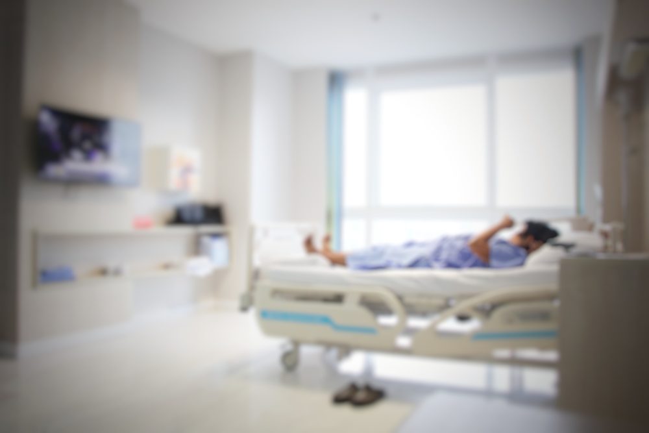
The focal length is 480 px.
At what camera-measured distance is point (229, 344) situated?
3537mm

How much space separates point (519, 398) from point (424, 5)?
9.82 ft

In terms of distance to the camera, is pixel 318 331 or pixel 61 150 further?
pixel 61 150

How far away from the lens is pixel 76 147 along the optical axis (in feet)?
11.2

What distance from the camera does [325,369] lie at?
295cm

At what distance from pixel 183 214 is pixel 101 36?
1633 mm

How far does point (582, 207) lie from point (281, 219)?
10.3ft

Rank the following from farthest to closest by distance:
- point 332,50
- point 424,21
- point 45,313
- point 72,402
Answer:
point 332,50
point 424,21
point 45,313
point 72,402

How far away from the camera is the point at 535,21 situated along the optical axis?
413 cm

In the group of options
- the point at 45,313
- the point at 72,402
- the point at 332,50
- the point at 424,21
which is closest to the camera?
the point at 72,402

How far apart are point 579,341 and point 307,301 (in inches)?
62.6

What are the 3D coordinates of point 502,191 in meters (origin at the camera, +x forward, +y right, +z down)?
(4.95, 1.85, -0.26)

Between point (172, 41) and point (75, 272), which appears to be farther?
point (172, 41)

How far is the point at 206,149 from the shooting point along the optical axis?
5047 millimetres

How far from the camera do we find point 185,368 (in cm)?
295

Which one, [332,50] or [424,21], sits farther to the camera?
[332,50]

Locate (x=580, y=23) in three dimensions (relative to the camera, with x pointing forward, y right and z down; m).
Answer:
(4.16, 2.24, -1.69)

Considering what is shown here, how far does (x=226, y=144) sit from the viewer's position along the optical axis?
5.11m

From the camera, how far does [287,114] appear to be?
18.3 feet

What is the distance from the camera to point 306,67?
18.1ft

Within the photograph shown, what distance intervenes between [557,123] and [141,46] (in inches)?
160

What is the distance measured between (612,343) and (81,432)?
2043 mm

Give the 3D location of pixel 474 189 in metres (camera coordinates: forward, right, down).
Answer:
(5.04, 1.59, -0.29)
